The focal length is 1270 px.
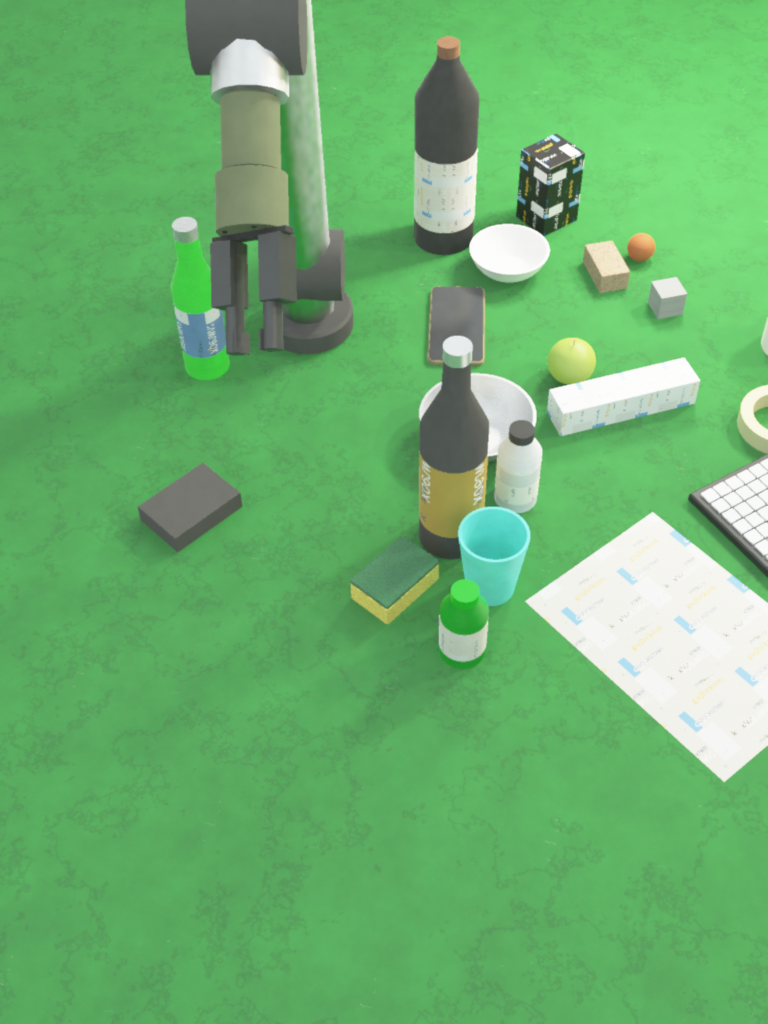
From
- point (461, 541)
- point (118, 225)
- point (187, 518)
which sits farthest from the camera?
point (118, 225)

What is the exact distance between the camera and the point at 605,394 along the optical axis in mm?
1606

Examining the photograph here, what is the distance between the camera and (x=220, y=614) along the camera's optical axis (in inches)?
56.83

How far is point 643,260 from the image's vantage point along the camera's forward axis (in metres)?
1.830

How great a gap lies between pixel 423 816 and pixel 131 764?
0.309m

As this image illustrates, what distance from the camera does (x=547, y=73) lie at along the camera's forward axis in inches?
85.84

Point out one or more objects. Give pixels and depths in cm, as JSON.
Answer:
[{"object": "box", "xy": [622, 396], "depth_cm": 160.3}, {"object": "bottle", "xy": [451, 454], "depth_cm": 135.4}]

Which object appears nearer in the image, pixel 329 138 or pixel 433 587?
pixel 433 587

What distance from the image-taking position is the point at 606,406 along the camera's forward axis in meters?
1.601

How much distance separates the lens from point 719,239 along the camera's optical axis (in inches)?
73.82

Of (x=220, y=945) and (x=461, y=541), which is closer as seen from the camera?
(x=220, y=945)

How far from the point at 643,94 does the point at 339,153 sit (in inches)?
20.99

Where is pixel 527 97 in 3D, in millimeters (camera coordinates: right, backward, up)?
(242, -2132, 698)

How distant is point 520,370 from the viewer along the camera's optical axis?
169.8 centimetres

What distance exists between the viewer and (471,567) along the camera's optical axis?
1394 mm

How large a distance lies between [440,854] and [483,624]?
0.796 feet

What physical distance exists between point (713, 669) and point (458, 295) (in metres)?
0.676

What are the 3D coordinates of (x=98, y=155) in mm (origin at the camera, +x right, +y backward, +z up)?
(-460, -2041, 574)
